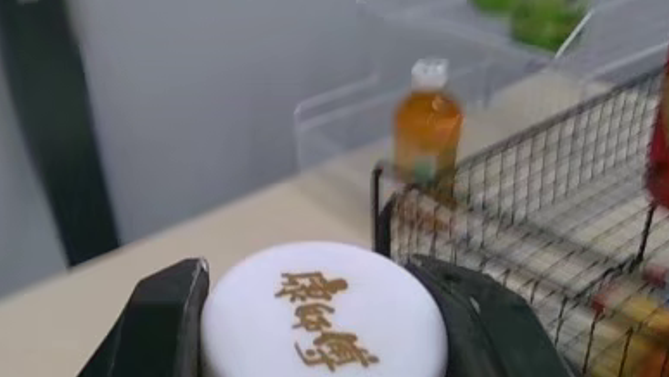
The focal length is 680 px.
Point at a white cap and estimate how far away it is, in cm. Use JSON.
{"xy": [324, 336], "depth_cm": 7.9}
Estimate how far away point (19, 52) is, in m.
0.628
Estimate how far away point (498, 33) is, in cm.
60.6
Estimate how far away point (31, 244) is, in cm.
70.7
